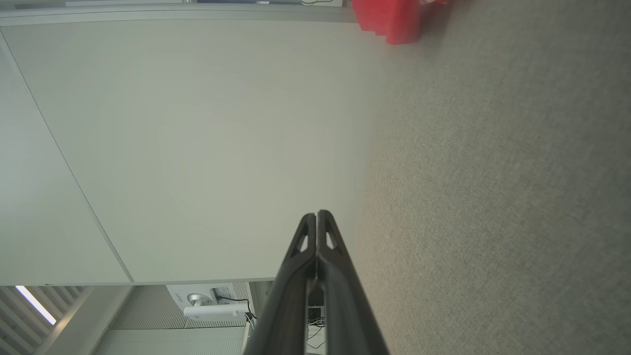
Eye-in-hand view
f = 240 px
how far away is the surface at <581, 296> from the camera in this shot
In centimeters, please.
11.7

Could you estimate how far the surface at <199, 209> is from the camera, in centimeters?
88.8

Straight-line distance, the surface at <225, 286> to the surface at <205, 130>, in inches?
35.6

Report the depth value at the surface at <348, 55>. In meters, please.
0.650

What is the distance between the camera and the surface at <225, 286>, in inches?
51.9

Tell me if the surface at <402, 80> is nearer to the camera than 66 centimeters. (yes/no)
yes

